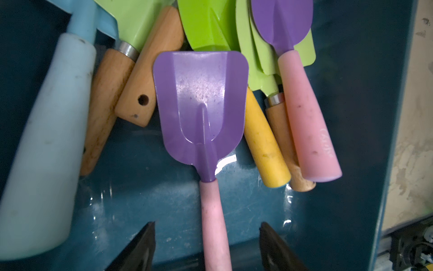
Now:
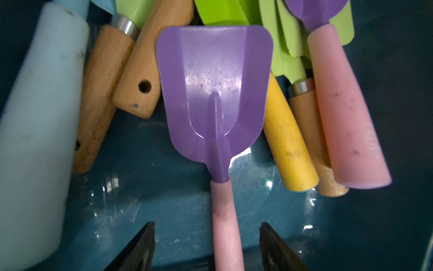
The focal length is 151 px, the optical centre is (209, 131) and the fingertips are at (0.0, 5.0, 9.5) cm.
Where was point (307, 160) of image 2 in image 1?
[280, 160]
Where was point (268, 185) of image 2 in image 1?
[251, 185]
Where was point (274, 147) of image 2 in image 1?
[253, 150]
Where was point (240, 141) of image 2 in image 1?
[224, 145]
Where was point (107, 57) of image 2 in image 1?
[111, 75]
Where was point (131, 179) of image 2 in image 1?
[127, 182]
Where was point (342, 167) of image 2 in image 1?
[306, 164]
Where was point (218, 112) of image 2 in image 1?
[205, 120]
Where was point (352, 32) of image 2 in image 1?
[314, 55]
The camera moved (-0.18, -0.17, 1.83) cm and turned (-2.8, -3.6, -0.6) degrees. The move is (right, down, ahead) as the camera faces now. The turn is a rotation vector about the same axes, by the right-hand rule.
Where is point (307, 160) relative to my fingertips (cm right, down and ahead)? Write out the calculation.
Same point in image 1: (280, 160)
Lens distortion: small
Corrected for the turn = (280, 160) rotated by (2.8, 3.6, 0.6) degrees = (291, 154)
Shift in x = 291 - 307 = -16 px
Pixels from centre = 291 - 209 = 82 px
Depth = (focal length * move right - pixels from centre * move ahead) / shift = (151 * (-0.18) - 82 * 1.83) / (-16) = (-27.18 - 150.06) / (-16) = -177.24 / (-16) = 11.1 cm
Right of the camera = (x - centre x) * depth / focal length = (307 - 209) * 11.1 / 151 = 7.2 cm
Down from the camera = (y - centre y) * depth / focal length = (160 - 131) * 11.1 / 151 = 2.1 cm
From the fingertips = (right, down, depth) - fingertips = (7.2, 2.1, 11.1) - (0.0, 5.0, 9.5) = (7.2, -2.9, 1.6) cm
Between the fingers? no
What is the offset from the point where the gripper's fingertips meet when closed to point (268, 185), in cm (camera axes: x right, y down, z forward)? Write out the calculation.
Same point in image 1: (251, 185)
Lens distortion: small
Corrected for the turn = (251, 185) rotated by (2.8, 3.6, 0.6) degrees = (260, 178)
Shift in x = 260 - 268 = -8 px, too small to triangulate
Depth: about 14.9 cm
Right of the camera: about 5.8 cm
Down from the camera: about 5.0 cm
From the fingertips = (right, down, depth) - fingertips = (5.8, 5.0, 14.9) - (0.0, 5.0, 9.5) = (5.8, 0.0, 5.4) cm
Between the fingers? no
